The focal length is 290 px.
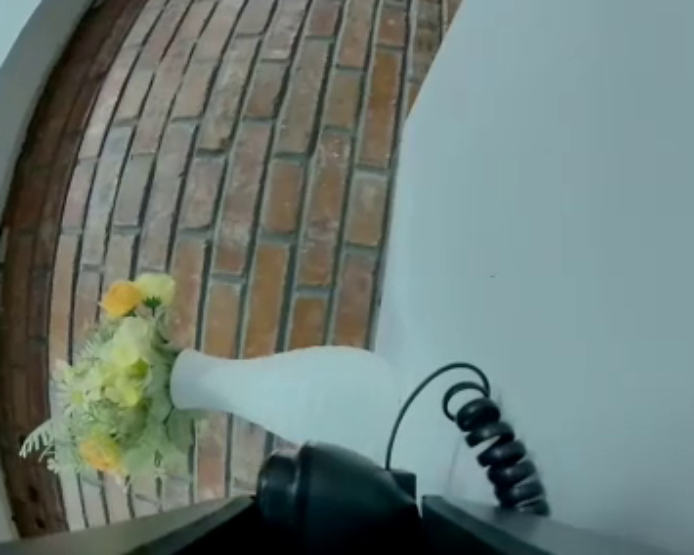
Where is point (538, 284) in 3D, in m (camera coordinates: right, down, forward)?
(0.069, 0.000, 0.098)

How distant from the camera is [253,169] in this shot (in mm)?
404

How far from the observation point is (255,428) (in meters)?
0.35

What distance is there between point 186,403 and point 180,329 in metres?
0.18

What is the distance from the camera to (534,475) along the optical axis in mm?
71

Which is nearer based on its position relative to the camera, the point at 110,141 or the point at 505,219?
the point at 505,219

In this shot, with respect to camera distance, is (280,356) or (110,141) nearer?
(280,356)

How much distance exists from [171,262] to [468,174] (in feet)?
1.23

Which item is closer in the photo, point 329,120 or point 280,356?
point 280,356

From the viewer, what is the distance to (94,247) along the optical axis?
37.4cm

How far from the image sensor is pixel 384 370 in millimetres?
232

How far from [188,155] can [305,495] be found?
18.43 inches

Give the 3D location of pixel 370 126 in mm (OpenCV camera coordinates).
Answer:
(34, -221, 424)

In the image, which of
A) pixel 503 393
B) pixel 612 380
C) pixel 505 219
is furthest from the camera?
pixel 505 219

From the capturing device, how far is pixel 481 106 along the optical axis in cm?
16.9

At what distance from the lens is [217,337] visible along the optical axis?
1.208ft

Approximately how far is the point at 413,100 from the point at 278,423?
472 mm

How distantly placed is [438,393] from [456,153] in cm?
16.3

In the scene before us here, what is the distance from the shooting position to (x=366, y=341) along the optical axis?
0.38 metres

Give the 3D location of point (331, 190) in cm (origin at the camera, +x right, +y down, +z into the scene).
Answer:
(-2.1, -11.8, 40.6)

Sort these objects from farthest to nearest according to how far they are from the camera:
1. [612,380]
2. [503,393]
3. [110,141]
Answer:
1. [110,141]
2. [503,393]
3. [612,380]

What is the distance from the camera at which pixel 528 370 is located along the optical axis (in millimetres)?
92

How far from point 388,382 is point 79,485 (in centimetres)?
56.0
